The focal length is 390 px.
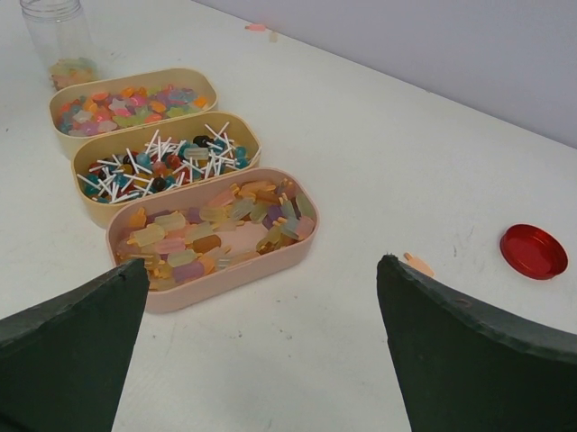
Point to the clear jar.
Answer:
[60, 40]

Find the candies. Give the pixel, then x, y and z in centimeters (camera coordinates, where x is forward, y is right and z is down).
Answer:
(211,226), at (38.5, -7.8, 1.0)

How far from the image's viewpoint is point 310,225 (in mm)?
369

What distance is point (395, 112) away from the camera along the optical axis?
0.57 meters

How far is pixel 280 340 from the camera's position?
0.33m

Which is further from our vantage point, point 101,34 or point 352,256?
point 101,34

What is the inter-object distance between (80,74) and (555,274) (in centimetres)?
59.0

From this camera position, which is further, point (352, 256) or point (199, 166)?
point (199, 166)

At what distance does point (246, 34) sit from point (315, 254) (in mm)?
451

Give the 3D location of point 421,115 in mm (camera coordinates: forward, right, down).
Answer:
(572, 190, -144)

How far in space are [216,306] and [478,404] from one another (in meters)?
0.28

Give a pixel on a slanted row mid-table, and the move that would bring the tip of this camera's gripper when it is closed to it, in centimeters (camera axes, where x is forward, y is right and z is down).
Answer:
(193, 152), offset (28.0, -9.6, -9.0)

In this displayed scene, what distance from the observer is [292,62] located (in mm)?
622

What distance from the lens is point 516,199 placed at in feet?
1.59

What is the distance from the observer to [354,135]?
525 millimetres

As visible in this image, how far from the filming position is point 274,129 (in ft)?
1.68

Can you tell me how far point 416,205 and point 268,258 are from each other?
8.22 inches

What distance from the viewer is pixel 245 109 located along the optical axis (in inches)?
20.90

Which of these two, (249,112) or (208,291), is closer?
(208,291)

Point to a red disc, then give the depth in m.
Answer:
(533,251), 0.434 m

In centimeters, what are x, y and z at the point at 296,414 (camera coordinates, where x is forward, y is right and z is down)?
(29.7, 0.5, 15.3)
